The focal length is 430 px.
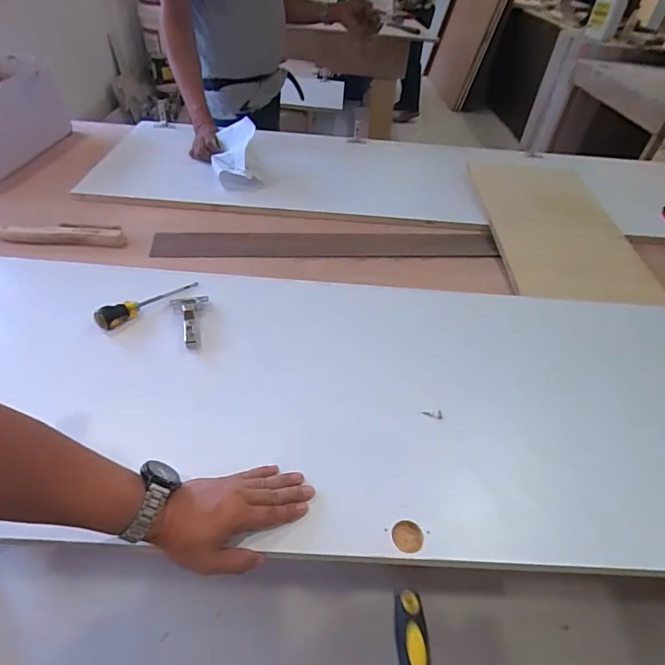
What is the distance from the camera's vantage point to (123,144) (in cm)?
122.1

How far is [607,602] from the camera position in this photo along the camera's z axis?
1131 mm

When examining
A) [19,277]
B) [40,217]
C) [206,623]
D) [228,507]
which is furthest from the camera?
[206,623]

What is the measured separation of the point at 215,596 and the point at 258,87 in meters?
1.42

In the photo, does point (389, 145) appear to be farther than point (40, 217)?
Yes

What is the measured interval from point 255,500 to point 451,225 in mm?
777

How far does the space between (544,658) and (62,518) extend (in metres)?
1.16

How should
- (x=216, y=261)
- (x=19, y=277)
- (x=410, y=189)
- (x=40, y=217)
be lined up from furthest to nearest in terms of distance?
(x=410, y=189)
(x=40, y=217)
(x=216, y=261)
(x=19, y=277)

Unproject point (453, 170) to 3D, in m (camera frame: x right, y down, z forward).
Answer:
(0.341, -0.454, 1.218)

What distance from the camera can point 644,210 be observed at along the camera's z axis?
3.771 feet

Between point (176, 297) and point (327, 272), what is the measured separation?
0.942 ft

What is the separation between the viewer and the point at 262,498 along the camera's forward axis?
469 millimetres

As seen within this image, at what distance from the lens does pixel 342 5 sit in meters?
1.28

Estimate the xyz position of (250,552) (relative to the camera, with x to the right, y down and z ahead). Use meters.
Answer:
(-0.084, 0.226, 0.444)

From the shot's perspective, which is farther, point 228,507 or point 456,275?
point 456,275

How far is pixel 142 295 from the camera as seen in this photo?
2.287ft

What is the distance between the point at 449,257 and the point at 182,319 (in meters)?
0.55

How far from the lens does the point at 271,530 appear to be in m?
0.47

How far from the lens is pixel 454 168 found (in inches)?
47.91

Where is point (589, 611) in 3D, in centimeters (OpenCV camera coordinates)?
(65.8, 71.5, 111.0)

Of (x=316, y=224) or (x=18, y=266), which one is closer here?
(x=18, y=266)

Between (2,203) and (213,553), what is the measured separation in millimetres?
950

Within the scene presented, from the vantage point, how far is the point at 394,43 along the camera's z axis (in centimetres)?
215.0
